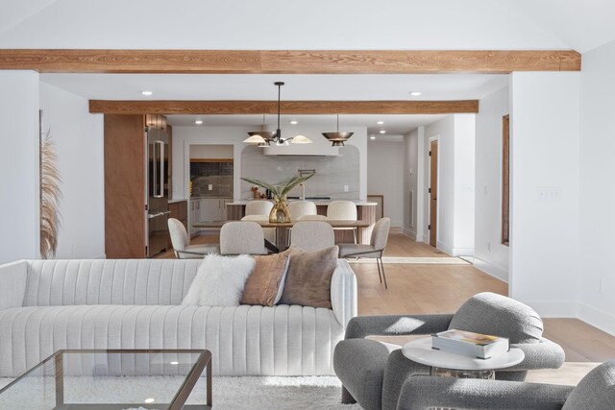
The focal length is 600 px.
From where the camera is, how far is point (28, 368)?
3518 mm

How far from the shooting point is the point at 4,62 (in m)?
5.36

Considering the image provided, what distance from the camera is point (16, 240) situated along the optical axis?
17.8 ft

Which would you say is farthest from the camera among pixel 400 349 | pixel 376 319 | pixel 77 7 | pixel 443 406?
pixel 77 7

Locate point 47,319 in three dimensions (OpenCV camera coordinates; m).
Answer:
(-1.52, 0.67, 3.54)

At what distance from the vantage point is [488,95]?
26.5 ft

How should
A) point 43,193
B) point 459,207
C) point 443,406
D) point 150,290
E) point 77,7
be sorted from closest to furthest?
point 443,406, point 150,290, point 77,7, point 43,193, point 459,207

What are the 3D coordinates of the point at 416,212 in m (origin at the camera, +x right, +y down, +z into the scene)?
(2.29, 0.16, 12.72)

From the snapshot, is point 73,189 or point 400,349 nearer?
point 400,349

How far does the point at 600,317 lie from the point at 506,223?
260cm

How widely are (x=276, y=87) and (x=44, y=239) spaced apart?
3.26m

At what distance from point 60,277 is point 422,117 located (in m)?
7.61

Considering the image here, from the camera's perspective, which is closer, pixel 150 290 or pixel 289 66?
pixel 150 290

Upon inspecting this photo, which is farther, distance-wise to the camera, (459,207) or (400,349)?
(459,207)

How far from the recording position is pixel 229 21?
17.5 ft

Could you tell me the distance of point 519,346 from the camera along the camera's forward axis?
93.4 inches

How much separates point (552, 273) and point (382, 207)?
9.34 m

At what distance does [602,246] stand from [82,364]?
4.23 metres

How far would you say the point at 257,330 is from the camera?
3.53 meters

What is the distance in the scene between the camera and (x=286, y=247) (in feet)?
26.1

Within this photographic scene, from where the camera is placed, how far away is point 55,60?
5.35 m

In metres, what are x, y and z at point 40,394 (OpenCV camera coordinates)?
(-1.07, 0.76, 2.44)

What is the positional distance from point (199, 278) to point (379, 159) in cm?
1156
